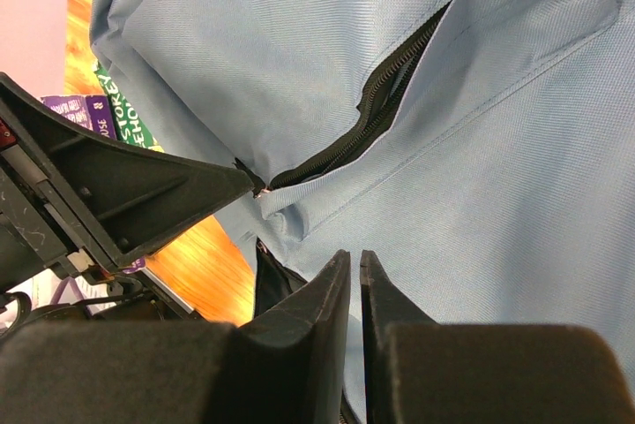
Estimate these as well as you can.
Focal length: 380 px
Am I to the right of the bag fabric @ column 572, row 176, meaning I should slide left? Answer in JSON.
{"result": false}
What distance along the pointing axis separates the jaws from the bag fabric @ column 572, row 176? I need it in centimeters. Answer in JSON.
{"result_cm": 4.8}
